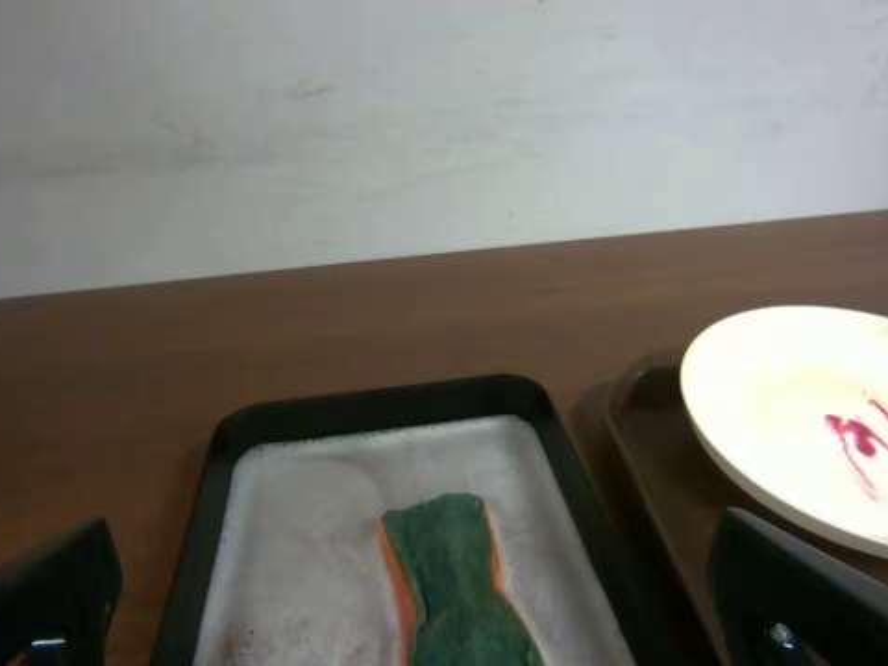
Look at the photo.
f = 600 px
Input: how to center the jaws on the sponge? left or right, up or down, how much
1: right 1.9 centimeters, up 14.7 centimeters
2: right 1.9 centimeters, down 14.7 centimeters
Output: 2
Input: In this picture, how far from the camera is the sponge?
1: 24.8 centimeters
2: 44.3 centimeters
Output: 1
